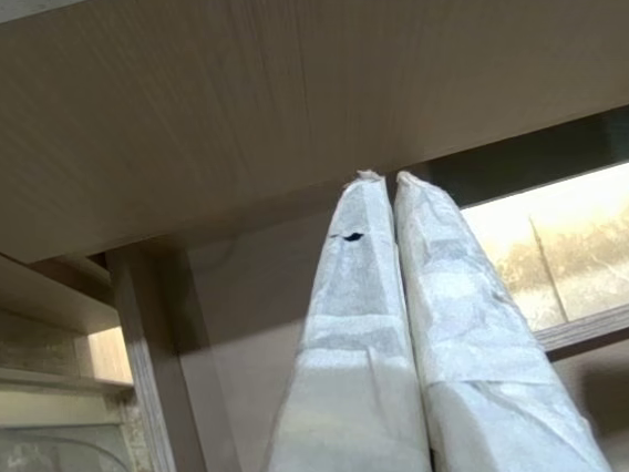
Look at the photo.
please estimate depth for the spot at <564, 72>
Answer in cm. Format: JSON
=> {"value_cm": 41.3}
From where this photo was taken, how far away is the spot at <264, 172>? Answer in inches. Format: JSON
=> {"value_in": 17.1}
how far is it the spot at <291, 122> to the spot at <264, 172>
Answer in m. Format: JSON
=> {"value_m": 0.072}
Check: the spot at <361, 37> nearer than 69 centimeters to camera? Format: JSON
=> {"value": true}
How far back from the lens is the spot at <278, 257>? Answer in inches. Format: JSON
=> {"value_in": 28.2}
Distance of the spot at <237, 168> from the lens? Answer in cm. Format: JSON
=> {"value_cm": 41.2}
